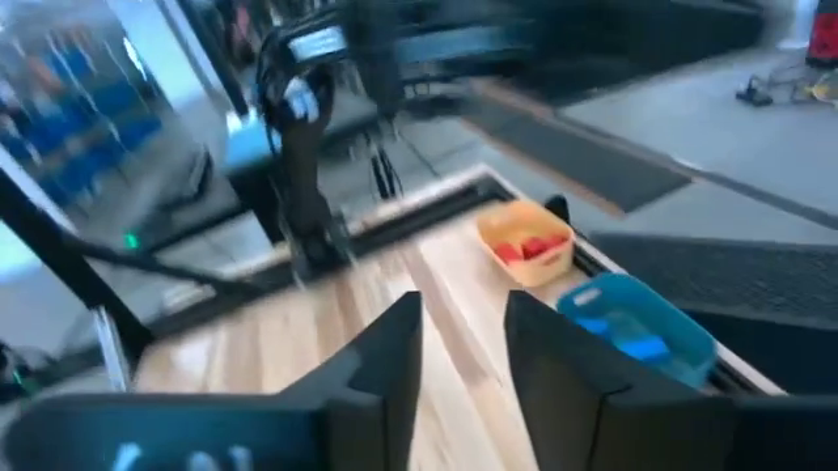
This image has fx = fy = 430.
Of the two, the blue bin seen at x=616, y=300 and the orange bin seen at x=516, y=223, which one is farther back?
The orange bin

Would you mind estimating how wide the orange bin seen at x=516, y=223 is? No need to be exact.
Around 12 centimeters

